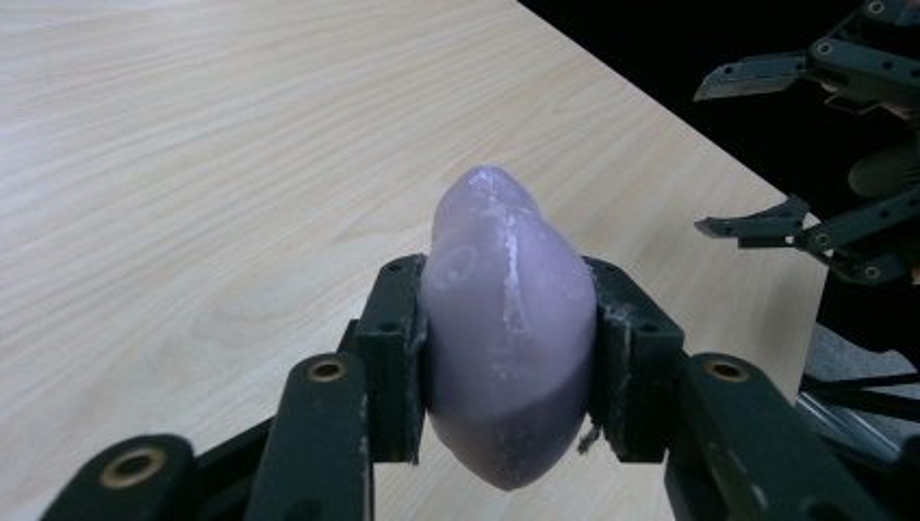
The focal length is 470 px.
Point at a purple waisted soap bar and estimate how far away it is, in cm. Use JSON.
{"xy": [506, 276], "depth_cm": 7.6}
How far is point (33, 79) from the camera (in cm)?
25.6
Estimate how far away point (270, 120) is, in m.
0.292
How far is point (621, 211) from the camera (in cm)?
34.7
